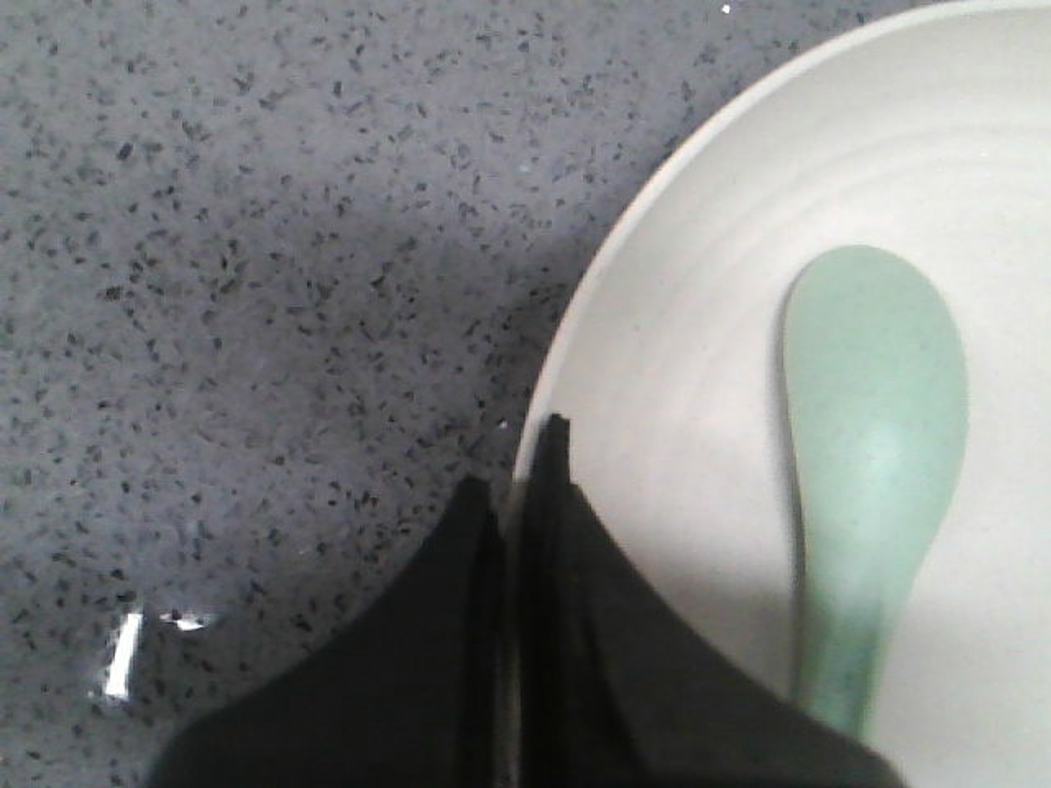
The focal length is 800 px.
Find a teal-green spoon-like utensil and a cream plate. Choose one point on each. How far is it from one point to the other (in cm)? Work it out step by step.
Teal-green spoon-like utensil: at (874, 352), depth: about 15.6 cm
Cream plate: at (899, 140), depth: about 16.0 cm
Gap across the image: about 4.2 cm
Depth gap = 16.0 - 15.6 = 0.4 cm
Total distance = sqrt(gap across the image^2 + depth gap^2) = sqrt(4.2^2 + 0.4^2) = 4.2 cm
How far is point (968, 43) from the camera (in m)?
0.151
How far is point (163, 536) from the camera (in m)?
0.145
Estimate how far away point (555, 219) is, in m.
0.165
